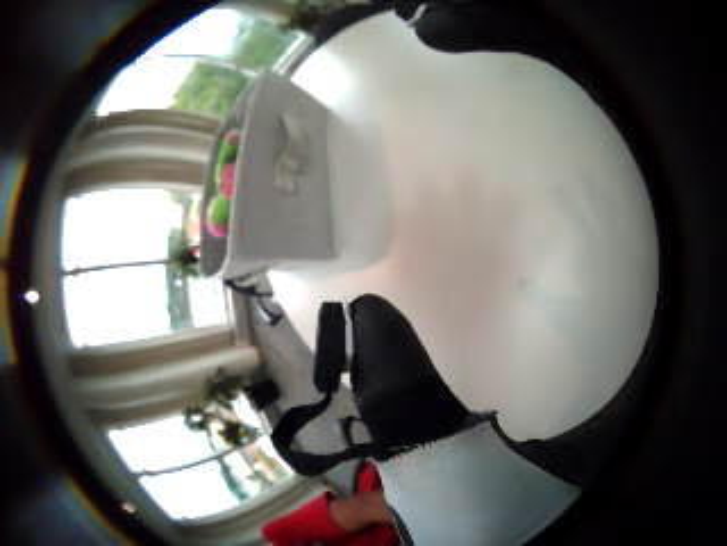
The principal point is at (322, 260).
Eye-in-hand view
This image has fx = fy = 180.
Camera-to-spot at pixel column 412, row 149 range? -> I'd estimate 18 centimetres.
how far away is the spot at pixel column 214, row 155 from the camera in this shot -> Approximately 32 centimetres.
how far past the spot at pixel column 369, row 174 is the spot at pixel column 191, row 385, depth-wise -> Estimated 90 centimetres.
